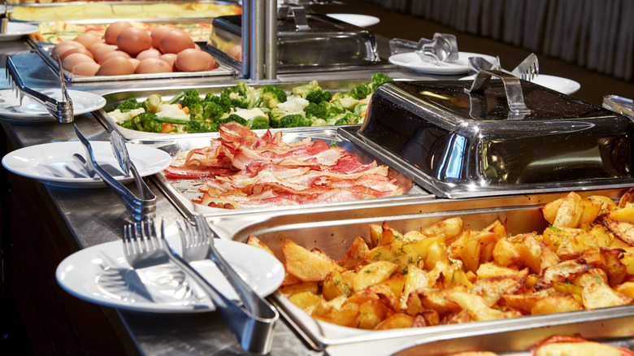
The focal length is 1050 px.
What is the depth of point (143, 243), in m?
0.95
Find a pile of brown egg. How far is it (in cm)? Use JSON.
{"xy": [132, 52], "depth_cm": 194.8}
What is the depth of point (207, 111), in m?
1.55
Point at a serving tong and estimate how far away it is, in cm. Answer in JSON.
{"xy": [201, 248], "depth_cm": 94.9}
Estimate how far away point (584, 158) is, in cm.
124.6
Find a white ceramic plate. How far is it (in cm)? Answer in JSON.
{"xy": [162, 280], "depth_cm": 94.7}
